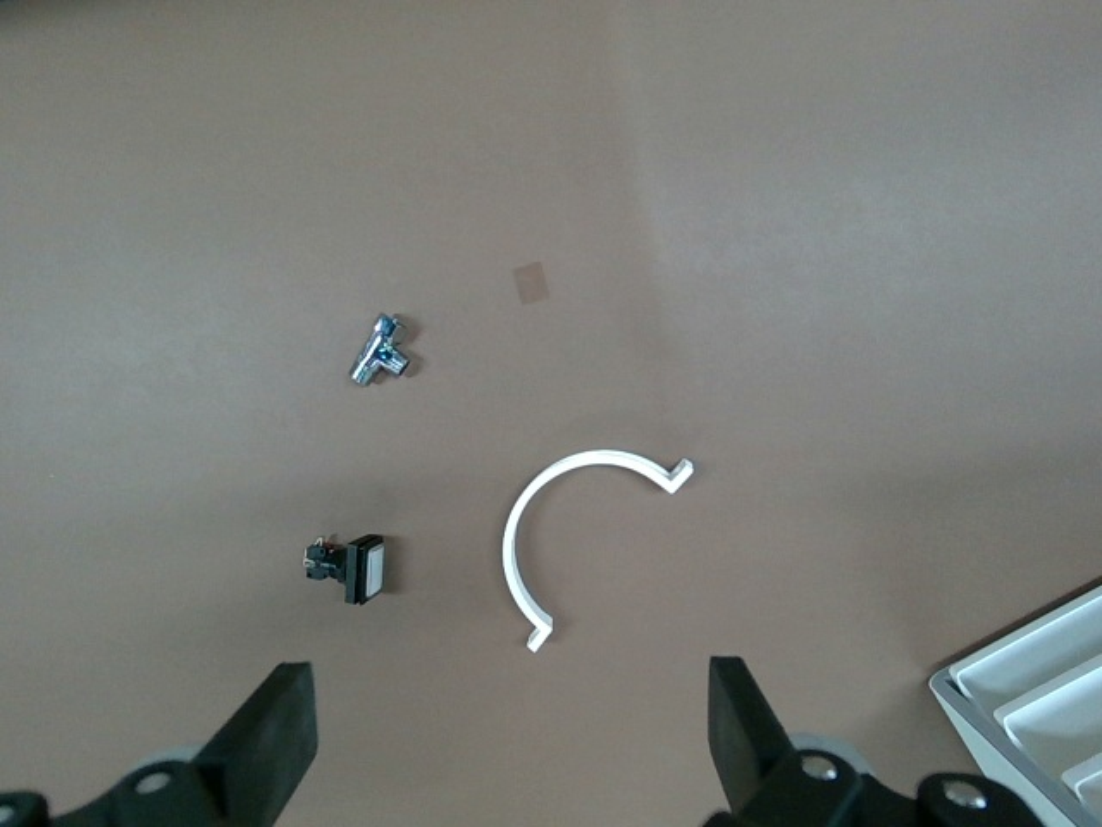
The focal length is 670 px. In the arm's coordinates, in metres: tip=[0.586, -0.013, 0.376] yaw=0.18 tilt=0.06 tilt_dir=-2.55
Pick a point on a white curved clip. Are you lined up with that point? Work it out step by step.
White curved clip: at (667, 481)
Going straight down, the gripper lands at: (569, 444)
Offset right in the image ≈ 0.076 m
Offset up in the image ≈ -0.027 m
Image right, in the arm's axes = (cos(yaw), sin(yaw)) = (cos(0.18), sin(0.18)) = (0.984, 0.179)
Image up, in the arm's axes = (-sin(yaw), cos(yaw)) = (-0.179, 0.984)
Move = offset right · image right + offset up · image up = 0.076 · (0.984, 0.179) + (-0.027) · (-0.179, 0.984) = (0.080, -0.013) m
New position = tip + move = (0.586, -0.013) + (0.080, -0.013) = (0.666, -0.026) m
Length of the move = √(0.080² + (-0.013)²) = 0.081 m
Lined up (within 0.02 m)? 0.081 ≥ 0.02, so no
